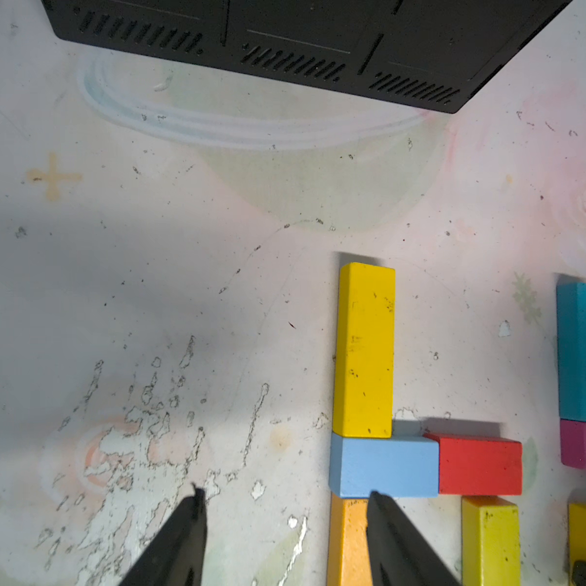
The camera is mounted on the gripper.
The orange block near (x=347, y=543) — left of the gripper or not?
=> No
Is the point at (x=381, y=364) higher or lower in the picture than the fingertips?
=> Higher
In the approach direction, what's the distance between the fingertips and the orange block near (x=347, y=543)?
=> 3.7 centimetres
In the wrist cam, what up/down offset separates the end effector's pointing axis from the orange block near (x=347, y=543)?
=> 8.9 centimetres down
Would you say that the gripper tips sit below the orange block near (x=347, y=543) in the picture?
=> No
